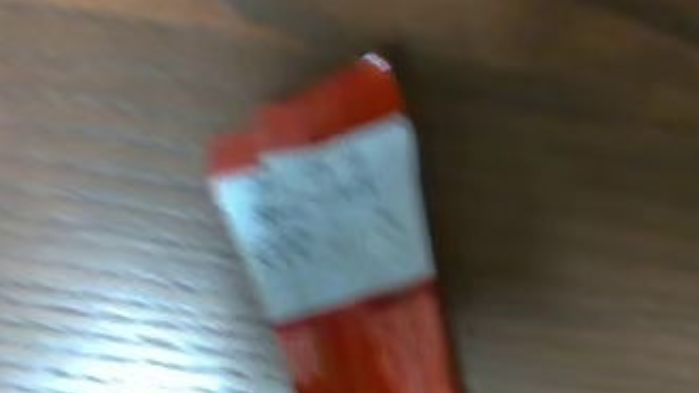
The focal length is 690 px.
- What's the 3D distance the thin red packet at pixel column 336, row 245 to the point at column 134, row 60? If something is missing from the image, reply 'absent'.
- About 46 millimeters
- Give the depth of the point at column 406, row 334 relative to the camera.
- About 115 millimeters
